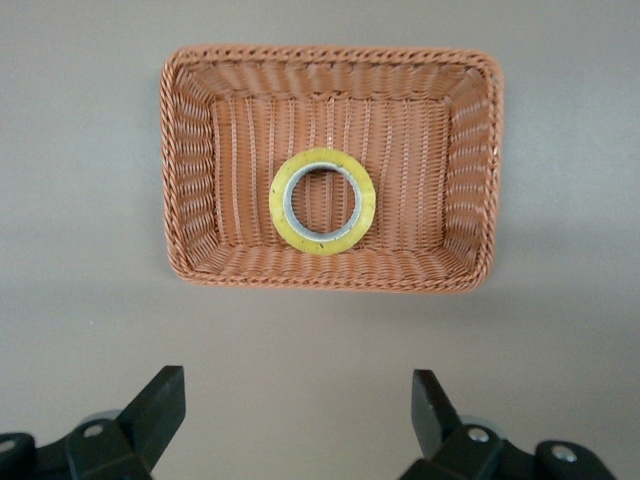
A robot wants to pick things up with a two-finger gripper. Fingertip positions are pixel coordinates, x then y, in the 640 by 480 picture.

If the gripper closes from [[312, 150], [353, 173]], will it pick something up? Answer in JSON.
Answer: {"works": false, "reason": "too_narrow"}

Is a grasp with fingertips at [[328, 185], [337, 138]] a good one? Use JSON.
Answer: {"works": true}

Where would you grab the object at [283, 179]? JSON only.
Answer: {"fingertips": [[281, 156], [309, 186]]}

